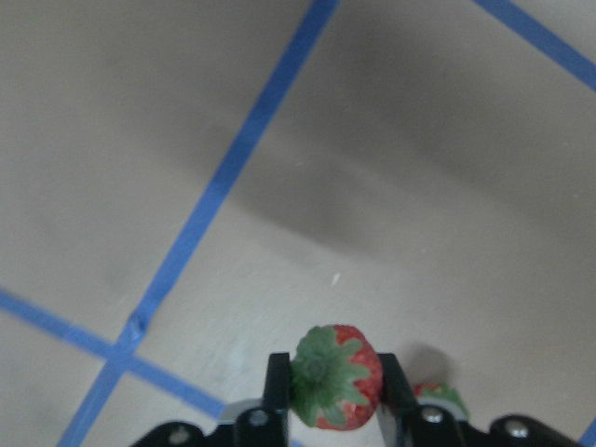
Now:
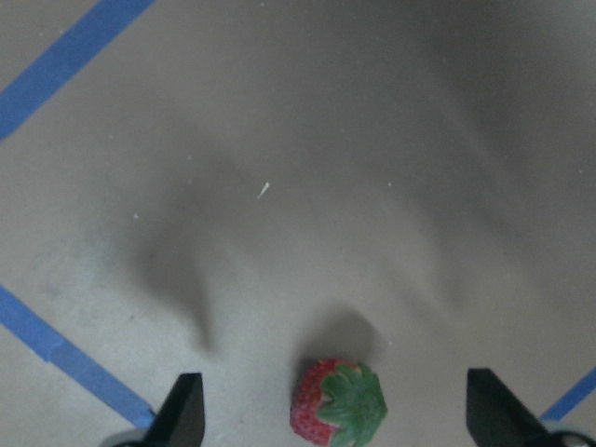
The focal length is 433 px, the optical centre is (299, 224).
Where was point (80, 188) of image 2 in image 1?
[221, 310]
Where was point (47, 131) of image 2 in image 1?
[193, 281]
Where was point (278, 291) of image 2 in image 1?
hidden
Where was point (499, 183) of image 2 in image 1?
[510, 223]
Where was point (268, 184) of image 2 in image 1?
[339, 274]
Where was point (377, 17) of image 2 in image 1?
[381, 143]
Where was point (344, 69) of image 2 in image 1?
[368, 183]
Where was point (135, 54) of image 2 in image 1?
[233, 219]
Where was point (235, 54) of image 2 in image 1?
[294, 199]
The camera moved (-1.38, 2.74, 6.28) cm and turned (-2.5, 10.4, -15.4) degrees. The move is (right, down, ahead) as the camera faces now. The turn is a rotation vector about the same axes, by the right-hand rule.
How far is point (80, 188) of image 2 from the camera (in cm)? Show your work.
Same point in image 1: (221, 310)
Lens distortion: small
Without the rotation = (221, 310) rotated by (2.5, -10.4, 15.4) degrees = (119, 259)
Parallax in y = 259 − 188 = 71 px
Pixels from centre = 259 − 224 = 35 px
Depth = (focal length × move down − pixels from centre × move ahead) ÷ parallax = (433 × 2.74 − 35 × 6.28) ÷ 71 = (1186.42 − 219.8) ÷ 71 = 966.62 ÷ 71 = 13.6 cm
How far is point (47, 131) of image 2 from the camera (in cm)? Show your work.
Same point in image 1: (193, 281)
Lens distortion: small
Without the rotation = (193, 281) rotated by (2.5, -10.4, 15.4) degrees = (96, 222)
Parallax in y = 222 − 131 = 91 px
Pixels from centre = 222 − 224 = -2 px
Depth = (focal length × move down − pixels from centre × move ahead) ÷ parallax = (433 × 2.74 − (-2) × 6.28) ÷ 91 = (1186.42 − (-12.56)) ÷ 91 = 1198.98 ÷ 91 = 13.2 cm
